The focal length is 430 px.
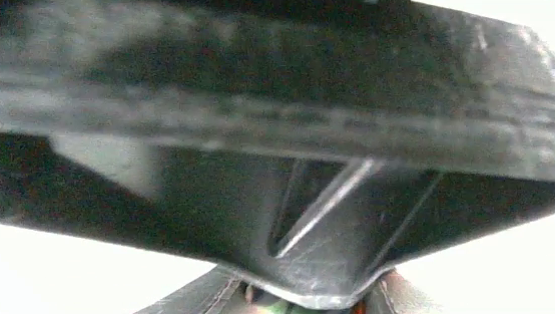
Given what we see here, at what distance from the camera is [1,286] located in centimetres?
16.8

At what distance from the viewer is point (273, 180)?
6.1 centimetres

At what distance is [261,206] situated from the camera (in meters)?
0.065

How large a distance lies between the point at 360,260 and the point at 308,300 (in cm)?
1.8

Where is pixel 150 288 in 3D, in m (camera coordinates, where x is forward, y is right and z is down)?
(0.165, -0.047, 0.050)

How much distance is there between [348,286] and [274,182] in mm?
33

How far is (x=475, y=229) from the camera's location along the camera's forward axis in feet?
0.187

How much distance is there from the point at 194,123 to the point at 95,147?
0.026 meters

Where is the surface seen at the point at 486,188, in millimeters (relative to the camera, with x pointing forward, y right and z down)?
(55, 28, 4)

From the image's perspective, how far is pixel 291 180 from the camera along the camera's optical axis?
6.1cm

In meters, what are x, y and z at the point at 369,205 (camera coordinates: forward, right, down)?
(0.066, 0.014, 0.007)

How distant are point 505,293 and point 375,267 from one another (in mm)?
115

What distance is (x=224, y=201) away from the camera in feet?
0.210

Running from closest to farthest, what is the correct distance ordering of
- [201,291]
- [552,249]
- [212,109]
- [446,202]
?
1. [212,109]
2. [446,202]
3. [201,291]
4. [552,249]

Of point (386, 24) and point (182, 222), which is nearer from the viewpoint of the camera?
point (386, 24)

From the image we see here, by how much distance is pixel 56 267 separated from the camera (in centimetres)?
16.5

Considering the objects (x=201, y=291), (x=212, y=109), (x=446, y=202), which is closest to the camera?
(x=212, y=109)

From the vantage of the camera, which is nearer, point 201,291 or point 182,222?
point 182,222

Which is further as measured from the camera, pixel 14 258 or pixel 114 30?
pixel 14 258

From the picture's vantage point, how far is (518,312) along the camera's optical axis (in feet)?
0.532

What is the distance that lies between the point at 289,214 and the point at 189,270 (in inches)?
4.18

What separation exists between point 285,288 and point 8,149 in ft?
0.173

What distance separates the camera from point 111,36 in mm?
37
